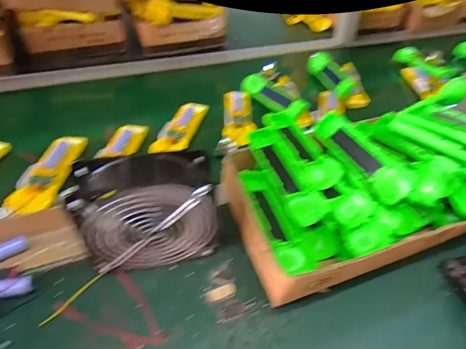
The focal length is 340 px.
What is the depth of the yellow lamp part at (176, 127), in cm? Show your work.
Edge pixels: (148, 152), (208, 105)
Physical size ~ 14.1 cm
Size in pixels = sqrt((208 - 148)**2 + (152 - 105)**2) = 76 px
Depth = focal length * physical size / size in pixels = 340 * 14.1 / 76 = 63.1 cm
